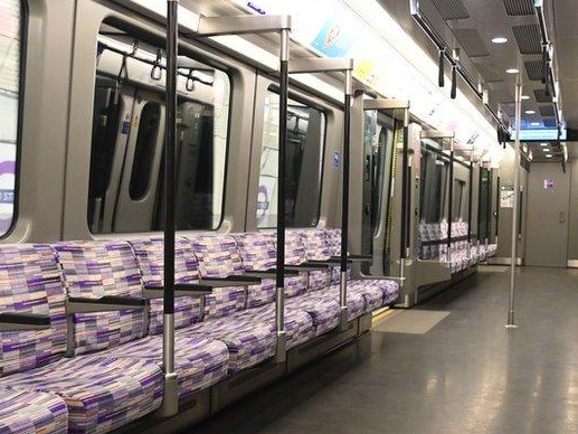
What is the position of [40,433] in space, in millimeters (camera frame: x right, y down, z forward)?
(-786, 685, 2330)

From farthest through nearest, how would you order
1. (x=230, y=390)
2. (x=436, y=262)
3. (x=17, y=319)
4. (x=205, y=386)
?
1. (x=436, y=262)
2. (x=230, y=390)
3. (x=205, y=386)
4. (x=17, y=319)

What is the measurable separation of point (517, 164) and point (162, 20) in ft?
15.4

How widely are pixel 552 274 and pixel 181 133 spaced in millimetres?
12241

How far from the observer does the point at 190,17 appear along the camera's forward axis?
4627 millimetres

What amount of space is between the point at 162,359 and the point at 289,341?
4.98 ft

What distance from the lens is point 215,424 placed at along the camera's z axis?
3931mm

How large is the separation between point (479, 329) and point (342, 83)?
287cm

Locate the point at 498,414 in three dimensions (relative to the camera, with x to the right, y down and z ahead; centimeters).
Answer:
(122, 115, 428)

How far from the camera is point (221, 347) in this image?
11.8 feet

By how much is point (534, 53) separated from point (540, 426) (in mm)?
5302

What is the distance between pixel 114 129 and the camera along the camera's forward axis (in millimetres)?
4511

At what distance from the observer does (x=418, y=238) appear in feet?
30.5

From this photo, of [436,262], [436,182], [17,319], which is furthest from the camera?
[436,182]

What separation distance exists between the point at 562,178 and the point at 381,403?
16116 millimetres

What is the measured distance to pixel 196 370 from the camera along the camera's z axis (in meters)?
3.30

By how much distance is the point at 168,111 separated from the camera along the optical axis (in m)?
2.98

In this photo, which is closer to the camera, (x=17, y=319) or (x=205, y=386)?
(x=17, y=319)

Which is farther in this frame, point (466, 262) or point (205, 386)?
point (466, 262)

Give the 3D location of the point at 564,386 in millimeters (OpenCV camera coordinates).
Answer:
(1901, 1169, 5075)

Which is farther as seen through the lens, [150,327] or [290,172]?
[290,172]

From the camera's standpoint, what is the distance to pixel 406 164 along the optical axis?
8162mm

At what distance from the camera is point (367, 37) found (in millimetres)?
7596
